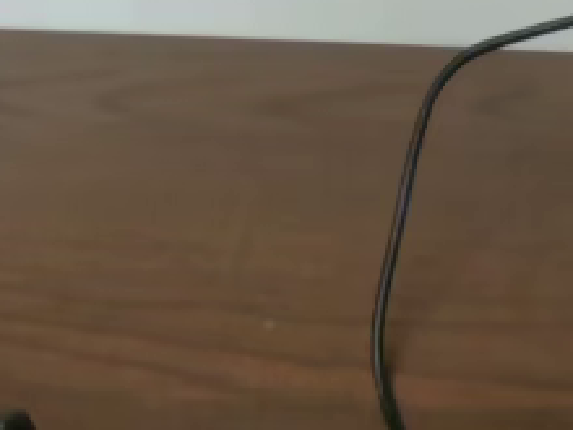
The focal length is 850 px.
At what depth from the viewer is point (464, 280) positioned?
38.0 cm

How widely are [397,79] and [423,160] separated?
0.348 ft

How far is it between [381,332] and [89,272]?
14.3cm

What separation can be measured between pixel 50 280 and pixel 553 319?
0.23 metres

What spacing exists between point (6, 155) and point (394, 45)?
265 mm

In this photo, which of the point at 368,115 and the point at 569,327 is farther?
the point at 368,115

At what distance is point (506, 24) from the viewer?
0.59 m

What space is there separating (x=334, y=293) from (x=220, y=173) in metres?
0.12

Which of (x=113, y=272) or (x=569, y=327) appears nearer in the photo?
(x=569, y=327)

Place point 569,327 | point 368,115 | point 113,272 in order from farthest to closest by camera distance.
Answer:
1. point 368,115
2. point 113,272
3. point 569,327

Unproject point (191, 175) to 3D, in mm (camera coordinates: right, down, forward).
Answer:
(-49, -22, 478)

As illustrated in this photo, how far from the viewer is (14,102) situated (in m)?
0.58

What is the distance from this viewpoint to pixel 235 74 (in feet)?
1.92

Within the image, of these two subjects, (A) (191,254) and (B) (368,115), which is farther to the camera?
(B) (368,115)

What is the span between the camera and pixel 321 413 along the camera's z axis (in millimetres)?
325

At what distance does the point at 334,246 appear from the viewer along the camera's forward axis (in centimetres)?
41.1

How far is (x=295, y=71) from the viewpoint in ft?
1.91

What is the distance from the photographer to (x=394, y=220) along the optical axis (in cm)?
40.6

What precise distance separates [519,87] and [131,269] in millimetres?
278

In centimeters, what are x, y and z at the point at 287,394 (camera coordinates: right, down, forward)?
(0.2, 6.9, 33.5)

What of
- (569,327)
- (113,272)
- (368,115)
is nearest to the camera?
(569,327)

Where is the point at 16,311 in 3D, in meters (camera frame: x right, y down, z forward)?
(-0.113, 0.041, 0.396)

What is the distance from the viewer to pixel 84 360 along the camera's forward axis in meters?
0.36
